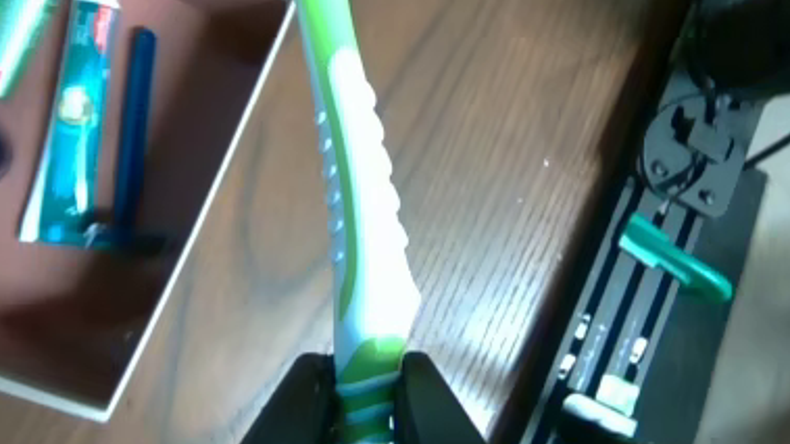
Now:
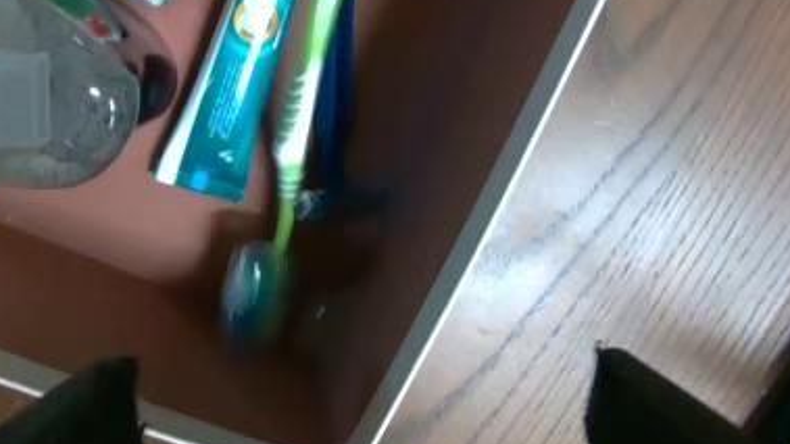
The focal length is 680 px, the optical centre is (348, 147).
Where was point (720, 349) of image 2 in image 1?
[465, 358]
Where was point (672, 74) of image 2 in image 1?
[393, 146]
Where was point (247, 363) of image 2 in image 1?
[55, 360]
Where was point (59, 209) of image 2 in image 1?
out of view
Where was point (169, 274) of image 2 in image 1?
[4, 308]
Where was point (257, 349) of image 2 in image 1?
[69, 358]
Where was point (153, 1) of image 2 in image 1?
out of view
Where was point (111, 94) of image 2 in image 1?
out of view
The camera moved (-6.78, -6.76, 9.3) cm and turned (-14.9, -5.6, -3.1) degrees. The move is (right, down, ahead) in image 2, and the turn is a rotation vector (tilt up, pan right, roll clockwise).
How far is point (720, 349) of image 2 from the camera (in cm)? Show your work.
Match in image 1: (465, 358)
Lens distortion: small
With the camera's turn undone = (465, 358) rotated by (14.9, 5.6, 3.1) degrees = (521, 185)
Parallax in x = 521 - 720 = -199 px
Pixels from centre = 521 - 348 = 173 px
Depth = (focal length × move right - pixels from centre × move ahead) / parallax = (680 × (-6.78) - 173 × 9.3) / (-199) = (-4610.4 - 1608.9) / (-199) = -6219.3 / (-199) = 31.3 cm
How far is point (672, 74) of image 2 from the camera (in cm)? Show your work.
Match in image 1: (393, 146)
Lens distortion: small
With the camera's turn undone = (393, 146) rotated by (14.9, 5.6, 3.1) degrees = (468, -32)
Parallax in x = 468 - 672 = -204 px
Pixels from centre = 468 - 348 = 120 px
Depth = (focal length × move right - pixels from centre × move ahead) / parallax = (680 × (-6.78) - 120 × 9.3) / (-204) = (-4610.4 - 1116) / (-204) = -5726.4 / (-204) = 28.1 cm
